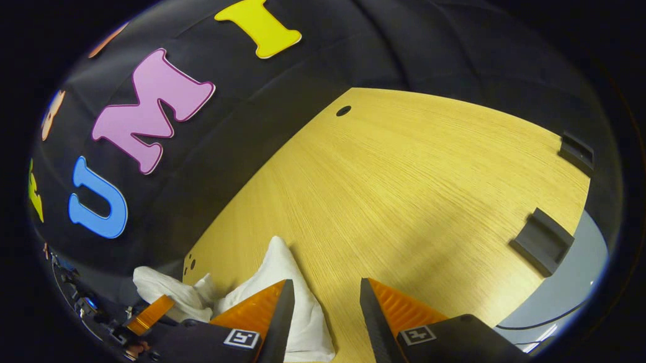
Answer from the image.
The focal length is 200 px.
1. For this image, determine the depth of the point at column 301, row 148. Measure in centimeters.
roughly 57.3 cm
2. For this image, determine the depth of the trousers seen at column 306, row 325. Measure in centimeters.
roughly 19.4 cm
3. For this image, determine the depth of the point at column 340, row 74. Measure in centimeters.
roughly 61.8 cm
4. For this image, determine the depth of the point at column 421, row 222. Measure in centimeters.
roughly 22.3 cm
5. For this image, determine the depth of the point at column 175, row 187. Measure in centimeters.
roughly 52.5 cm
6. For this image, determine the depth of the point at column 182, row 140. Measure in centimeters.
roughly 46.8 cm
